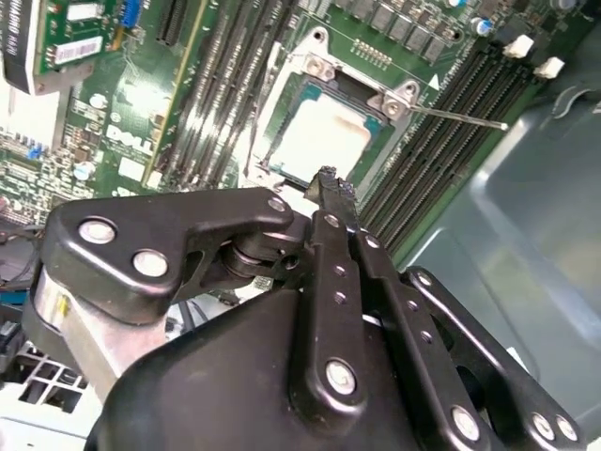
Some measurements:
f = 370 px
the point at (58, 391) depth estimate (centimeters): 23.8
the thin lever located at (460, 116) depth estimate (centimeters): 15.6
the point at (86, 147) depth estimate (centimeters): 21.7
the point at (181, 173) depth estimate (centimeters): 21.8
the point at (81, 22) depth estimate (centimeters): 14.0
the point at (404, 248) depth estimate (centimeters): 25.1
